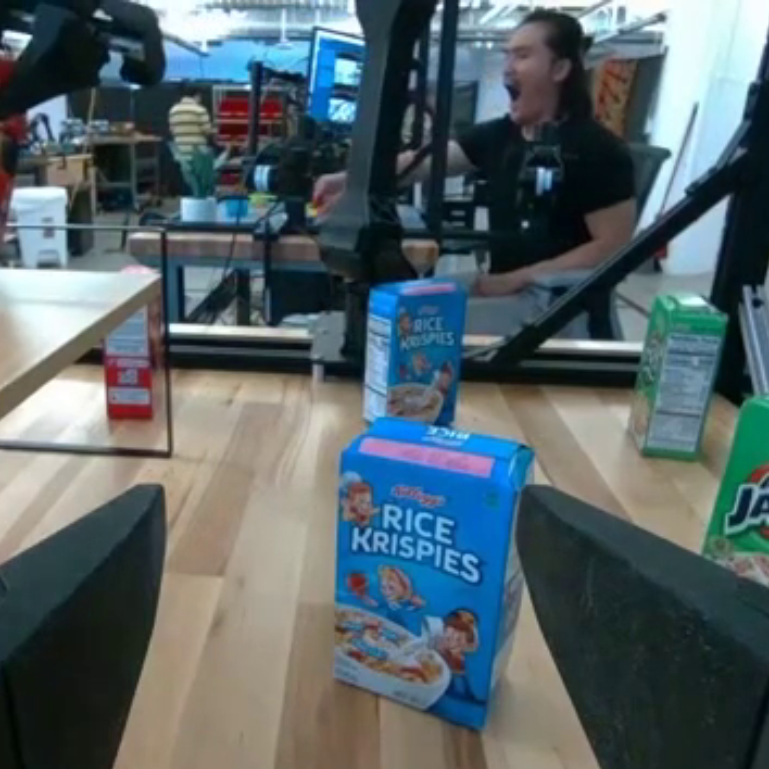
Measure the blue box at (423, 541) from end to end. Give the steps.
Physical size ≈ 13.0 cm
Endpoints: (401, 703), (440, 425)
Size in the image = sqrt((440 - 401)^2 + (703 - 425)^2) = 281 px
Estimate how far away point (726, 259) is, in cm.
70.3
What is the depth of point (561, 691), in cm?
33.2
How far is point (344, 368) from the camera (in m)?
0.755
